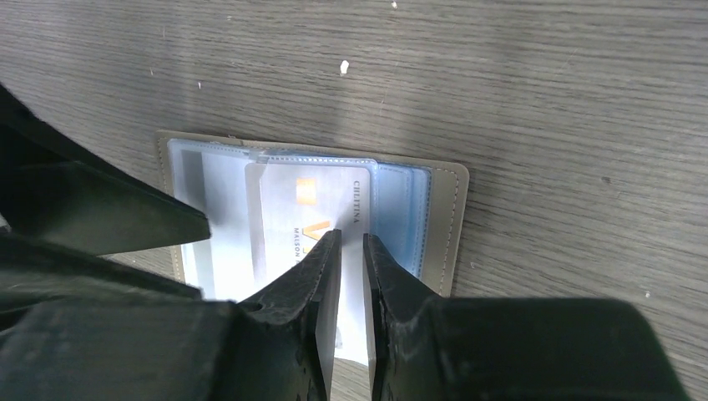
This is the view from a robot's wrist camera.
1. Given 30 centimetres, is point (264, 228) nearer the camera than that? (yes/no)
yes
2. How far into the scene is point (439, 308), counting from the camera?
about 3.4 centimetres
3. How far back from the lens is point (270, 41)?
about 15.4 centimetres
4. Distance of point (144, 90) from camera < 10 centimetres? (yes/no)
no
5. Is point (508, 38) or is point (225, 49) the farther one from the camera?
point (225, 49)
